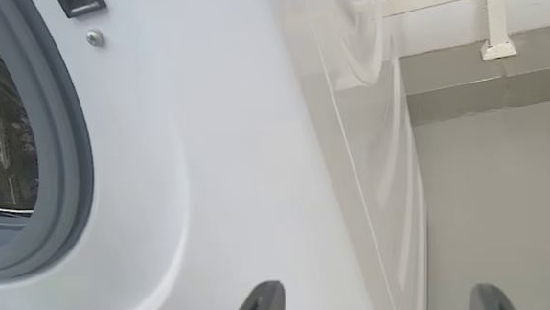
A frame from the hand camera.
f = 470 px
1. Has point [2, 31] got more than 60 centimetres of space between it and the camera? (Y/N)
N.
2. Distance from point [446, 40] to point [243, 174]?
They're about 77.6 centimetres apart.
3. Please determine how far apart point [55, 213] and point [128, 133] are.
About 9.0 centimetres apart.
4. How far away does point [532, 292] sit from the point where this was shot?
Looks like 49.5 centimetres.
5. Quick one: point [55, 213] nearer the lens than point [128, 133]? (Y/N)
N.
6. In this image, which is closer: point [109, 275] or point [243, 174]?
Point [243, 174] is nearer the lens.
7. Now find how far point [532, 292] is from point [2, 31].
Somewhere around 53.8 centimetres.
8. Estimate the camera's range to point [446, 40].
90.4 centimetres from the camera.
